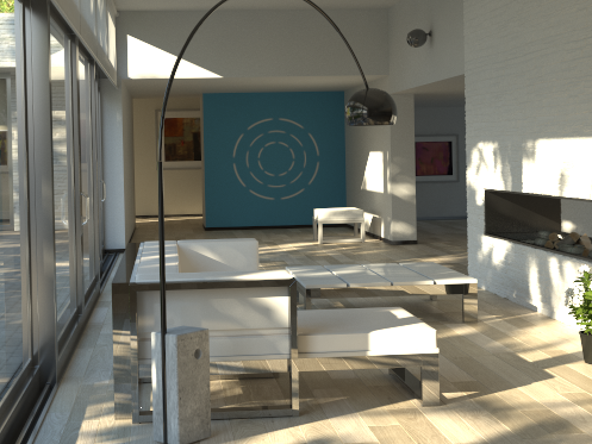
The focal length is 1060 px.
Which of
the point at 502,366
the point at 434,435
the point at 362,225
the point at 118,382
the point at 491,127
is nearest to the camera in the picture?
the point at 434,435

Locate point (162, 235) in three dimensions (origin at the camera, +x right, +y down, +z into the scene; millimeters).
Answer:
(-563, 55, 4441)

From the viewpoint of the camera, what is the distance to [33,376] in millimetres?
5454

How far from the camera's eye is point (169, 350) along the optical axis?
446cm

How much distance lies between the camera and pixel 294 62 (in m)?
13.4

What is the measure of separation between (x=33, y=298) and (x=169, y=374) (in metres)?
1.50

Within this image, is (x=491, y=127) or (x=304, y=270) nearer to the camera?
(x=304, y=270)

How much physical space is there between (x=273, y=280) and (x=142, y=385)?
1219mm

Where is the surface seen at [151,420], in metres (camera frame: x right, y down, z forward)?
(-0.66, 0.91, 4.88)

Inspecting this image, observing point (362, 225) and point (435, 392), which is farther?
point (362, 225)

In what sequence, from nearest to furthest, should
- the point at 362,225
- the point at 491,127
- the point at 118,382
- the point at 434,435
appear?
the point at 434,435
the point at 118,382
the point at 491,127
the point at 362,225

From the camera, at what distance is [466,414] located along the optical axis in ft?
16.3

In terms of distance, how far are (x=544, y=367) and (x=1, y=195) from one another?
10.3 feet

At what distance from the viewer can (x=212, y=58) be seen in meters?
13.3

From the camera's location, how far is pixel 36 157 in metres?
5.62

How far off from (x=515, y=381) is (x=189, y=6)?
8362mm

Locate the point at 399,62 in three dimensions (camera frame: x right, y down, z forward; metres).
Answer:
(1.27, -1.97, 12.97)

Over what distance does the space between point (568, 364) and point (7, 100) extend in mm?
3399

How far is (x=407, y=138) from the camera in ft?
44.9

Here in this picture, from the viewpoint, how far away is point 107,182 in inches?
521

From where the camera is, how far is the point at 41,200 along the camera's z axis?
5.64 meters

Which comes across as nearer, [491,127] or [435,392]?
[435,392]

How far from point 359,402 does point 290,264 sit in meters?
6.37
